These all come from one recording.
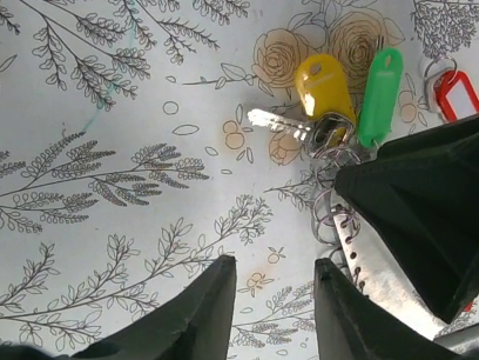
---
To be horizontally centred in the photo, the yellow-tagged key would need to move left.
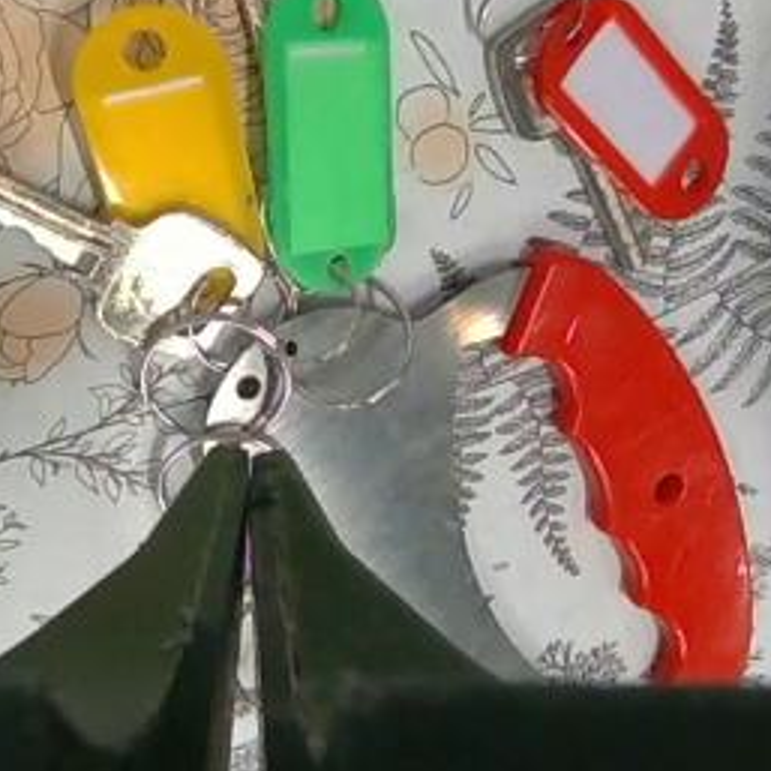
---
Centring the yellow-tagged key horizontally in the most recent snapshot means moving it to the right.
